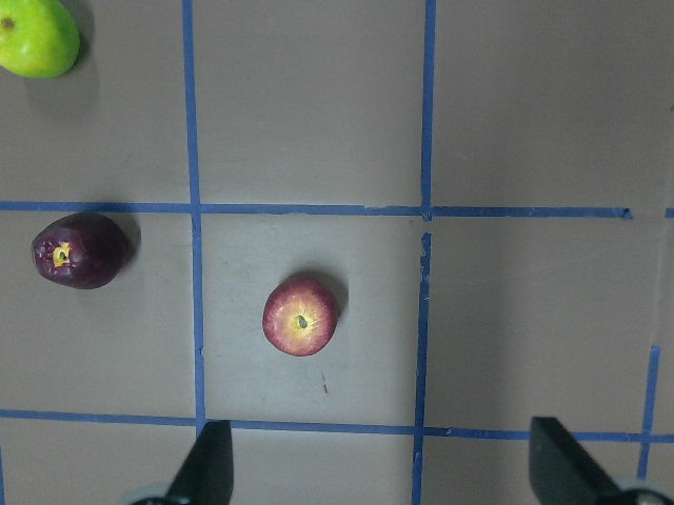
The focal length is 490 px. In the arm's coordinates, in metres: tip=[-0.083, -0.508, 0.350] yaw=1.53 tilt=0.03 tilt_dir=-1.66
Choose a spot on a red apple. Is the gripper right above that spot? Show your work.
Red apple: at (300, 316)
Spot straight below the gripper: (365, 271)
Gap right in the picture: about -0.063 m
Gap up in the picture: about -0.034 m
Picture right, in the arm's axes = (cos(yaw), sin(yaw)) = (cos(1.53), sin(1.53)) = (0.041, 0.999)
Picture up, in the arm's axes = (-sin(yaw), cos(yaw)) = (-0.999, 0.041)
Move = gap right * picture right + gap up * picture up = -0.063 * (0.041, 0.999) + (-0.034) * (-0.999, 0.041) = (0.031, -0.064) m
Target = tip + move = (-0.083, -0.508) + (0.031, -0.064) = (-0.052, -0.572) m
Distance to move = sqrt(0.031^2 + (-0.064)^2) = 0.071 m
Lined up (within 0.02 m)? 0.071 >= 0.02, so no
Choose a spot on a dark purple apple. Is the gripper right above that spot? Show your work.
Dark purple apple: at (79, 249)
Spot straight below the gripper: (365, 271)
Gap right in the picture: about -0.261 m
Gap up in the picture: about 0.034 m
Picture right, in the arm's axes = (cos(yaw), sin(yaw)) = (cos(1.53), sin(1.53)) = (0.041, 0.999)
Picture up, in the arm's axes = (-sin(yaw), cos(yaw)) = (-0.999, 0.041)
Move = gap right * picture right + gap up * picture up = -0.261 * (0.041, 0.999) + 0.034 * (-0.999, 0.041) = (-0.045, -0.259) m
Target = tip + move = (-0.083, -0.508) + (-0.045, -0.259) = (-0.128, -0.767) m
Distance to move = sqrt((-0.045)^2 + (-0.259)^2) = 0.263 m
Lined up (within 0.02 m)? 0.263 >= 0.02, so no
